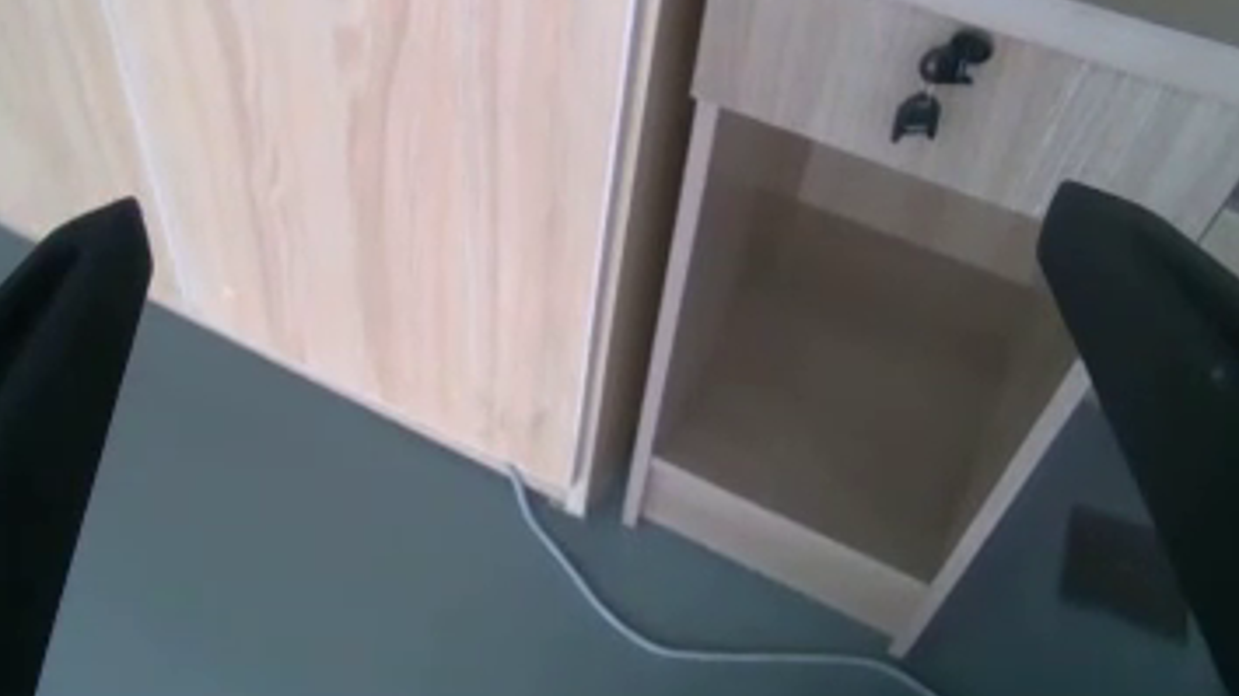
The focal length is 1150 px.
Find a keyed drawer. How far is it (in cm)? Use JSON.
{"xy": [813, 47], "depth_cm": 63.8}
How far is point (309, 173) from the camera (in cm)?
93.6
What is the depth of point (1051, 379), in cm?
77.8
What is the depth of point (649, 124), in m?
0.750
